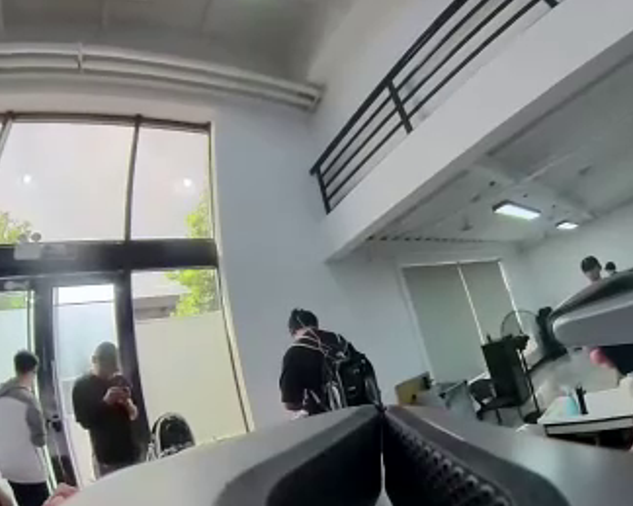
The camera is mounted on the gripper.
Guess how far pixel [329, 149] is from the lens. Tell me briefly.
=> Close to 3.61 m.
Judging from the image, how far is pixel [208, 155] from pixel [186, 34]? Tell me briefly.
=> About 2.02 m, straight-line.
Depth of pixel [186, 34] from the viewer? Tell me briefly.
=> Somewhere near 3.76 m.
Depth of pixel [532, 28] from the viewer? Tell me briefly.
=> 1.30 m or so.
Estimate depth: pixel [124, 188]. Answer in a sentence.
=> I'd say 3.10 m.
